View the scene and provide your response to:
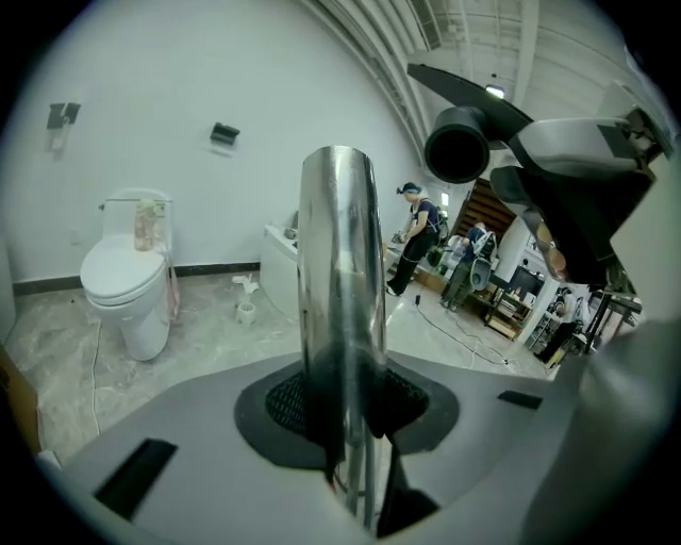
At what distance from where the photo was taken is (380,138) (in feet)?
5.995

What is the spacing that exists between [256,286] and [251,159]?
0.984 m

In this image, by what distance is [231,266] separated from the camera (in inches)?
48.15

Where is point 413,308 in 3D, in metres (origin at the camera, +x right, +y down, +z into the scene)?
(0.908, 0.490, 1.928)

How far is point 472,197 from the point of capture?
126.76 inches

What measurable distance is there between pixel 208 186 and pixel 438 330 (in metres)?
2.468

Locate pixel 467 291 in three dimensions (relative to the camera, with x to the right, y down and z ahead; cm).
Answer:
(194.0, 33.0, 211.3)

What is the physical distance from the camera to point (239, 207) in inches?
42.26

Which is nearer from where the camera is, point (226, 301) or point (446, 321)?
point (226, 301)

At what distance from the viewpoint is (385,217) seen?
9.753 ft

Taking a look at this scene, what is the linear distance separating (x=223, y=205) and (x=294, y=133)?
0.813 m

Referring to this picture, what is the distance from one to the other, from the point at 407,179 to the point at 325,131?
2304mm

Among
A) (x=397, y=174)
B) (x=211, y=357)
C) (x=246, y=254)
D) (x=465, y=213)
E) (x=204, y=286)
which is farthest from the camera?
(x=465, y=213)

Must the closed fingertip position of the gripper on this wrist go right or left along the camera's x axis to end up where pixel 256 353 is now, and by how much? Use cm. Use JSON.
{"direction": "left", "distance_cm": 44.6}

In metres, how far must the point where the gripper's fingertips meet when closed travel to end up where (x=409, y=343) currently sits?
1.373

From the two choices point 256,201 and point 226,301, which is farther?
point 256,201

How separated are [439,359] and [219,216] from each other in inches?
82.05

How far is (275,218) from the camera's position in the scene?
4.461ft

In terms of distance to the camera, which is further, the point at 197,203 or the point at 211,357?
the point at 197,203

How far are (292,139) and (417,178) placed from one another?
329.0cm

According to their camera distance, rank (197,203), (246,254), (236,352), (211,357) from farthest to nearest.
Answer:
(246,254) → (197,203) → (236,352) → (211,357)

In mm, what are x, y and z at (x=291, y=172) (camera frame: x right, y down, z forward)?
(-448, -848, 1247)

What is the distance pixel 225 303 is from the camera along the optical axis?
0.918 metres

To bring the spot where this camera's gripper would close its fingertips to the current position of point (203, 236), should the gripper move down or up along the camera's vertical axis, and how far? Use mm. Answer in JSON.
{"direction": "up", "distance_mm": 297}

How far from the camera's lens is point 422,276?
3.193 m

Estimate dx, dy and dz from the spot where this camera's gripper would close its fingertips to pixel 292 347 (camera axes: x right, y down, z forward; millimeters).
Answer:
(-294, 390, 733)

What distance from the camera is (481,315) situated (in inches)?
97.36
